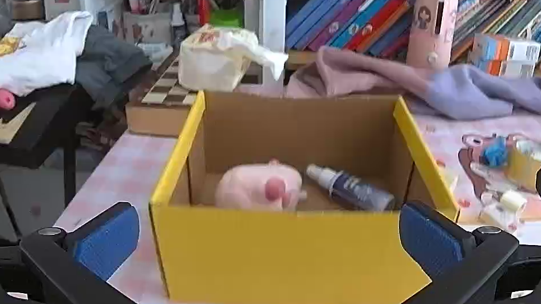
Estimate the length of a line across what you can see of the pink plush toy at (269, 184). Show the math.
True size ≈ 8.6 cm
Endpoints: (219, 184), (301, 185)
Size in pixels = √((301 - 219)² + (185 - 184)²) = 82 px
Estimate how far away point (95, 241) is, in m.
0.11
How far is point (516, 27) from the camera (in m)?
0.81
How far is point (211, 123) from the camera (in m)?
0.51
